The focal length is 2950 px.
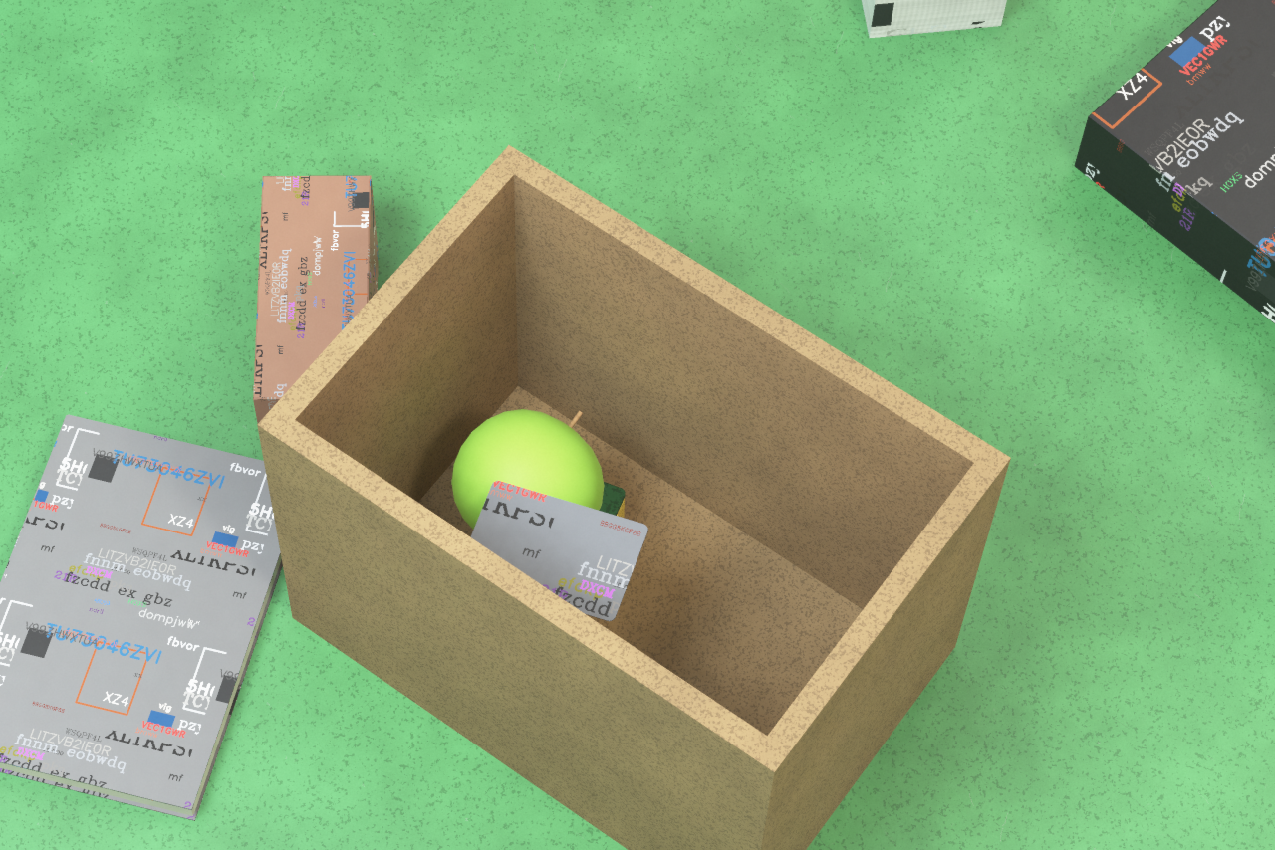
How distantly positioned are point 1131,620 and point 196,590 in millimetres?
508

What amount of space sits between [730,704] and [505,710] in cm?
14.4

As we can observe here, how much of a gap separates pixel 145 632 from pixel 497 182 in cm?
31.8

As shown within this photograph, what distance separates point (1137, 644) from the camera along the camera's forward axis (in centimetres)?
161.0

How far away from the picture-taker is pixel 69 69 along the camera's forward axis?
1.772 metres

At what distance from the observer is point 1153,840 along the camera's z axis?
155.6 centimetres

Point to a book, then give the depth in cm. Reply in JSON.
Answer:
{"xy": [132, 614], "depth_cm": 158.4}

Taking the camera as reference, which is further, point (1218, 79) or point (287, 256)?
point (1218, 79)

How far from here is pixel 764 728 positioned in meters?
1.577

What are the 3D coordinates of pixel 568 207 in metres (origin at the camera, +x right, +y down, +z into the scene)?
(-0.035, -0.109, 1.474)

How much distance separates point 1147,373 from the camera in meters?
1.691

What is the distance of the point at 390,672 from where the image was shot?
156.9 cm

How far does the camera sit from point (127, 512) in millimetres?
1614

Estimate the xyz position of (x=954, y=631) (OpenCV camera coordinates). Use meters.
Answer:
(0.169, 0.110, 1.572)

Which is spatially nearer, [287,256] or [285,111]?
[287,256]

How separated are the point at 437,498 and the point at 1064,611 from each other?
1.150 ft

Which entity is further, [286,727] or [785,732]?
[286,727]

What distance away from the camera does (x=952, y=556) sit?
4.685ft
